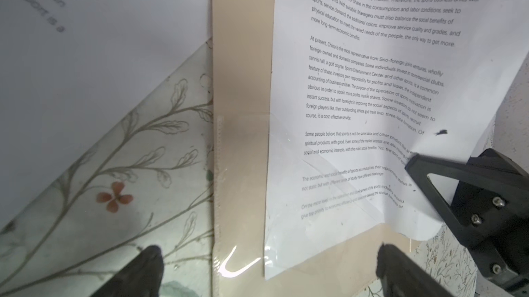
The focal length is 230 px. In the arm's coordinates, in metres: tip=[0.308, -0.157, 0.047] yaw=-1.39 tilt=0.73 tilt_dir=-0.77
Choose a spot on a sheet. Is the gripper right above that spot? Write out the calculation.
Sheet: pixel (410, 10)
Spot straight below the gripper: (225, 219)
Gap right in the picture ≈ 0.149 m
Gap up in the picture ≈ 0.132 m
Picture right, in the arm's axes = (cos(yaw), sin(yaw)) = (cos(-1.39), sin(-1.39)) = (0.180, -0.984)
Picture up, in the arm's axes = (-sin(yaw), cos(yaw)) = (0.984, 0.180)
Move = gap right · picture right + gap up · picture up = 0.149 · (0.180, -0.984) + 0.132 · (0.984, 0.180) = (0.157, -0.123) m
Target = tip + move = (0.308, -0.157) + (0.157, -0.123) = (0.465, -0.280) m
Distance to move = √(0.157² + (-0.123)²) = 0.199 m
Lined up (within 0.02 m)? 0.199 ≥ 0.02, so no
